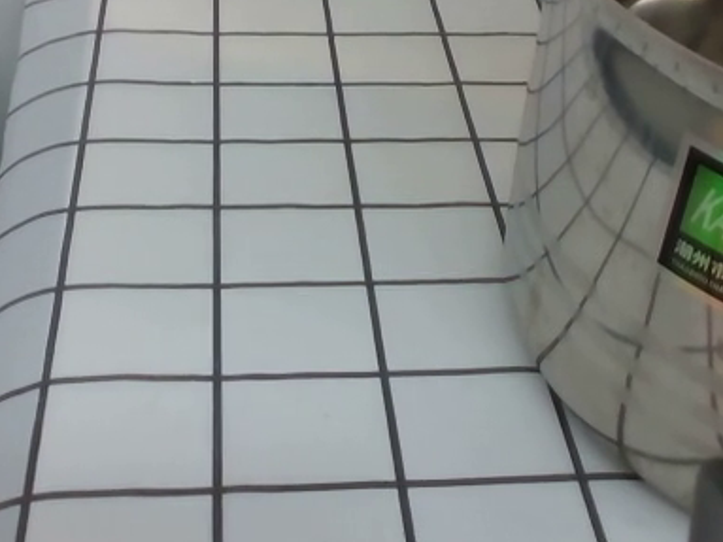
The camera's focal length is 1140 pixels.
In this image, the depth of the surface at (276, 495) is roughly 12 in.
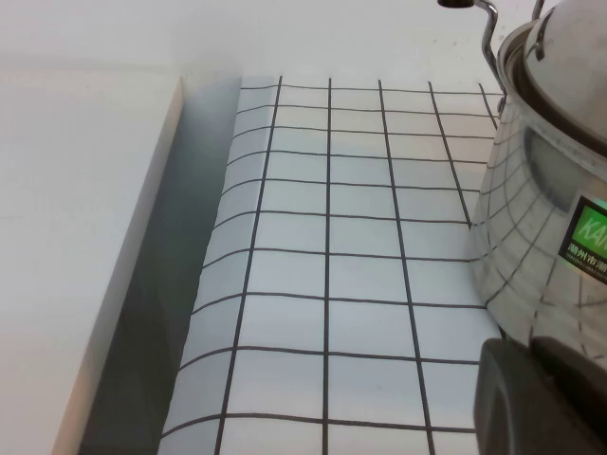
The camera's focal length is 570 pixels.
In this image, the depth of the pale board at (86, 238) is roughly 16 in.
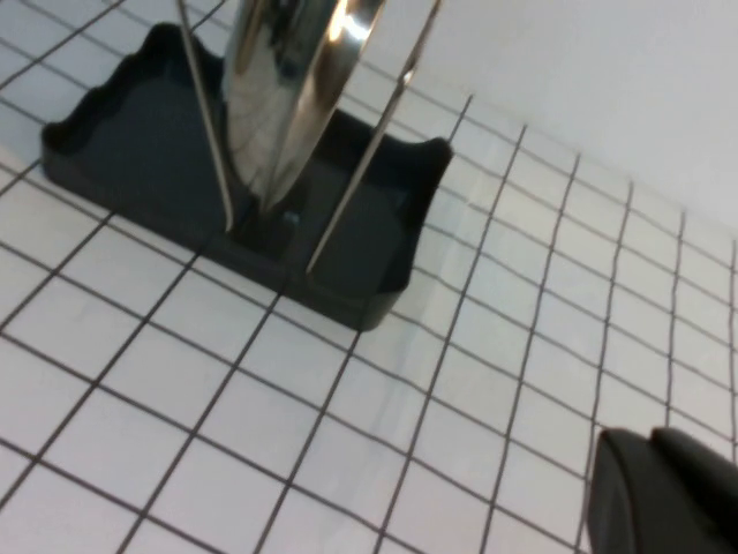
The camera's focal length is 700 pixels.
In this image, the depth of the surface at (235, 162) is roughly 13 in.
